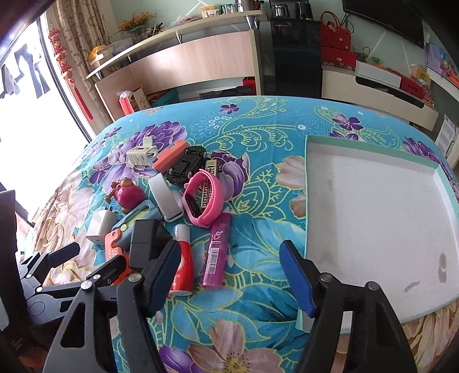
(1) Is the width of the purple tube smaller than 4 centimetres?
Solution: yes
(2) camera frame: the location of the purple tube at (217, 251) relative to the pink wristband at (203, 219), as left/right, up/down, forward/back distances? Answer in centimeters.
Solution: 1.6 centimetres to the right, 2.9 centimetres down, 1.7 centimetres back
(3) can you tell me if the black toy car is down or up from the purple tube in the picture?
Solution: up
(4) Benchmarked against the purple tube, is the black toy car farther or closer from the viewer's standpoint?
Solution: farther
